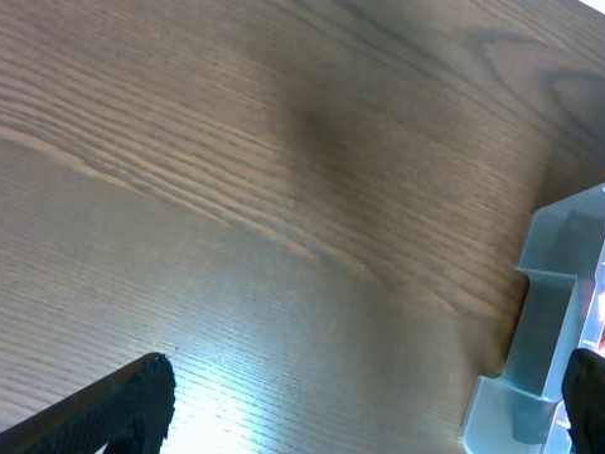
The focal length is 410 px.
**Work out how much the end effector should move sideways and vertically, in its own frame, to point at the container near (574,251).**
16.7 centimeters to the right / 8.3 centimeters down

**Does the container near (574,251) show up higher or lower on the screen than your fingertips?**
higher

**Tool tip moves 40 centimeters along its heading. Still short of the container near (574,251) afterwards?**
no

